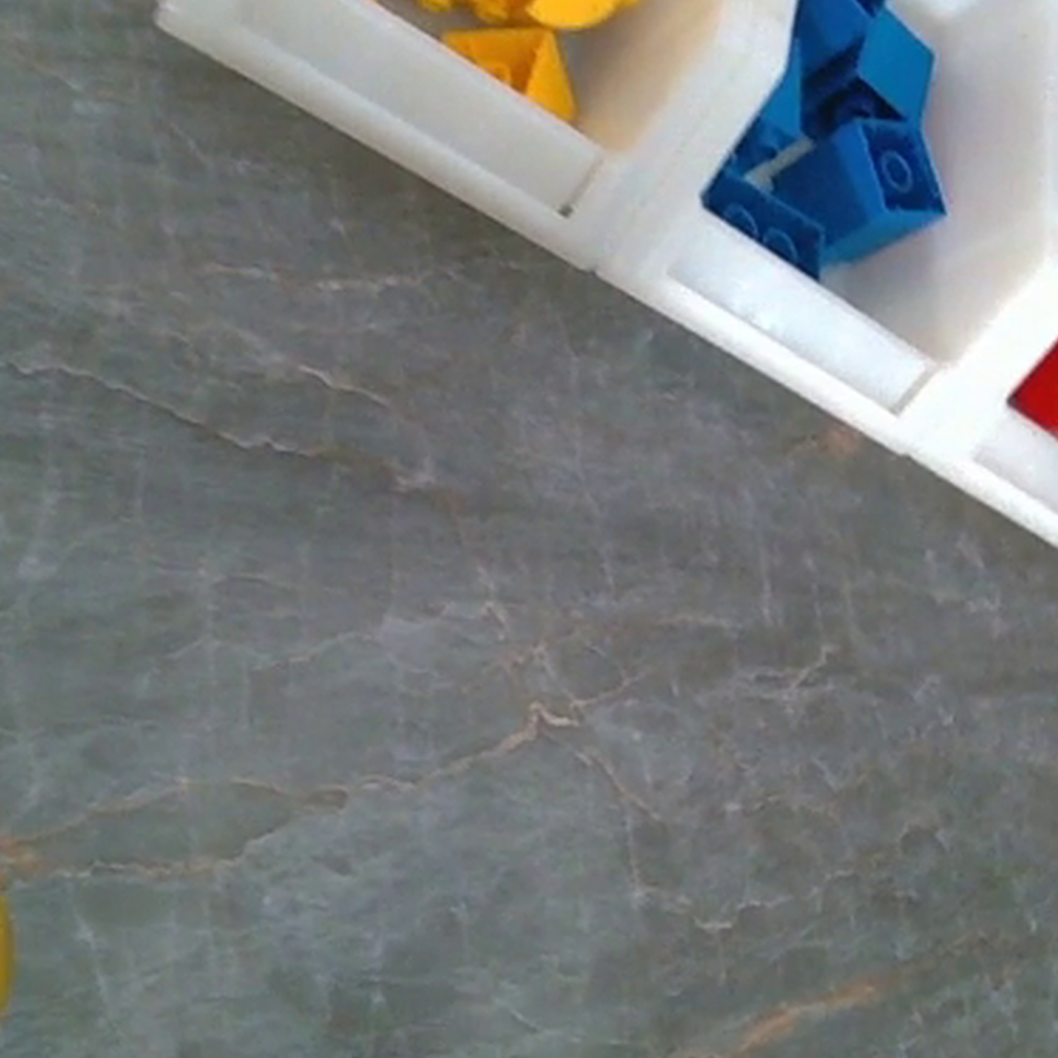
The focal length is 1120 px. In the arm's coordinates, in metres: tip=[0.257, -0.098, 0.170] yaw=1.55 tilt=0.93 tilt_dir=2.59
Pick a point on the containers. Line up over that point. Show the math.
Containers: pixel (616, 205)
Going straight down, the gripper lands at: (102, 873)
Offset right in the picture ≈ 0.098 m
Offset up in the picture ≈ 0.159 m
Picture right, in the arm's axes = (cos(yaw), sin(yaw)) = (cos(1.55), sin(1.55)) = (0.021, 1.000)
Picture up, in the arm's axes = (-sin(yaw), cos(yaw)) = (-1.000, 0.021)
Move = offset right × picture right + offset up × picture up = 0.098 × (0.021, 1.000) + 0.159 × (-1.000, 0.021) = (-0.157, 0.101) m
Target = tip + move = (0.257, -0.098) + (-0.157, 0.101) = (0.100, 0.003) m
Length of the move = √((-0.157)² + 0.101²) = 0.187 m
Already lined up (within 0.02 m)? 0.187 ≥ 0.02, so no
